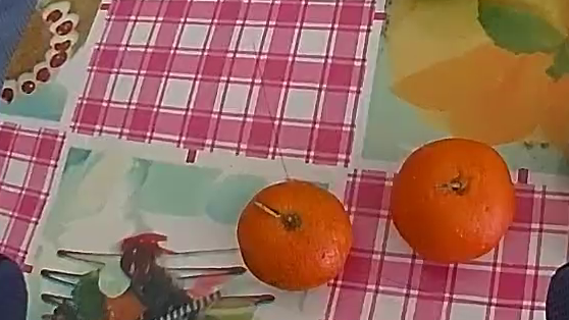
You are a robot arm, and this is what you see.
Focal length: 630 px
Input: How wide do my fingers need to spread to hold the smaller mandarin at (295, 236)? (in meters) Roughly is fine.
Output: 0.04 m or so.
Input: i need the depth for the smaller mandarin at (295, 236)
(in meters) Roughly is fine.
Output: 0.19 m, roughly.
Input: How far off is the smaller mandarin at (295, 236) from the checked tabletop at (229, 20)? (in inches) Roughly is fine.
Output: They're about 4 in apart.
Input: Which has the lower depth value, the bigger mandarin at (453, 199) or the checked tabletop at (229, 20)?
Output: The bigger mandarin is nearer the lens.
